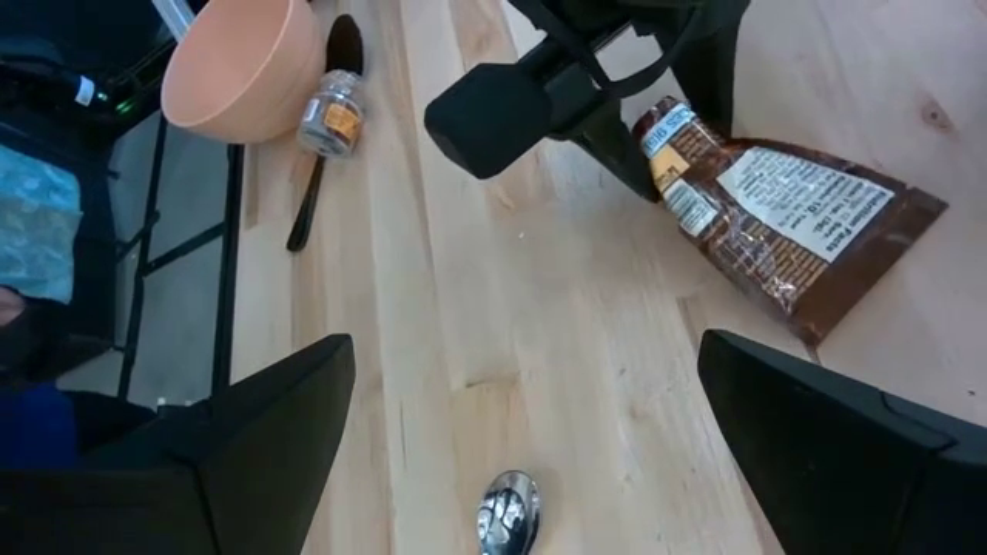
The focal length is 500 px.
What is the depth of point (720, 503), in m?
0.208
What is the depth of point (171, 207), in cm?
219.8
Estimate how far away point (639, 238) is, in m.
0.262
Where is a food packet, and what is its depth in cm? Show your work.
Location: (799, 221)
Opposite edges: (660, 102), (880, 277)
Apparent size = sqrt((880 - 660)**2 + (277 - 102)**2) = 281 px
Real size ~ 12.0 cm
Depth = focal length * real size / apparent size = 500 * 12.0 / 281 = 21.4 cm
